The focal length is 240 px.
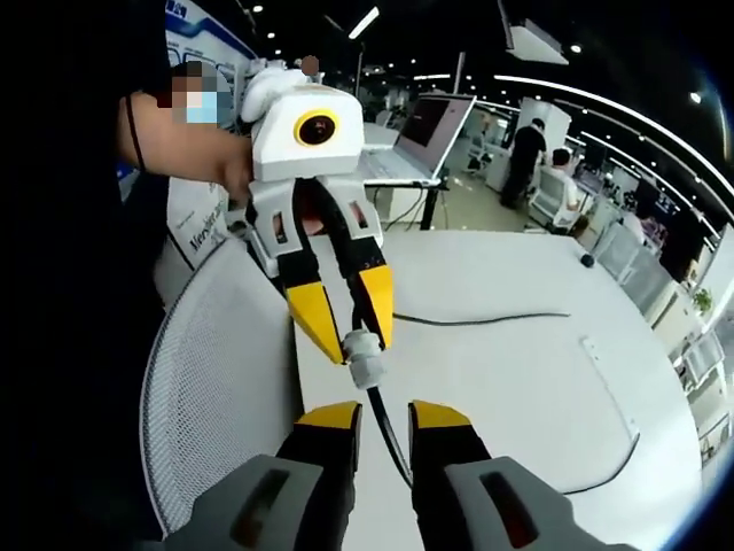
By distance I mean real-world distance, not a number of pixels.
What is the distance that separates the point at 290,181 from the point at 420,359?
0.299 meters

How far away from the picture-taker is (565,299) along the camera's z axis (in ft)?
1.673

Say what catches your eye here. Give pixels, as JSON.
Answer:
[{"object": "cable gland", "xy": [365, 359]}]

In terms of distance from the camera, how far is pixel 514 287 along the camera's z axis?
20.20 inches

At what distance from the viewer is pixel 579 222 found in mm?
2100

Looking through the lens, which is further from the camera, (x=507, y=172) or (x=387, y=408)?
(x=507, y=172)

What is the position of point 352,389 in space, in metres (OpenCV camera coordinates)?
(-0.032, 0.140, 0.303)

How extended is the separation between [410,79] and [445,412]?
5425 millimetres

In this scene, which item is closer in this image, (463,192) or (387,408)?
(387,408)

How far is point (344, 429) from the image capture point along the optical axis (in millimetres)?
77

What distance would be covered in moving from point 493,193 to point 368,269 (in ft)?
13.093

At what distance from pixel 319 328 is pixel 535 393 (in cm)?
38.3

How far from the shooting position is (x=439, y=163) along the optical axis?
0.497 metres

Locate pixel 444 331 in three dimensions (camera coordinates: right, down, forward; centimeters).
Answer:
(11.4, 7.8, 39.7)

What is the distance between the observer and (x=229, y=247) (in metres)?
0.280

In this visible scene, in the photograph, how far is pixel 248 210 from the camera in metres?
0.144

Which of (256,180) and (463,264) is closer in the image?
(256,180)

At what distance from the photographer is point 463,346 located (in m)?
0.377
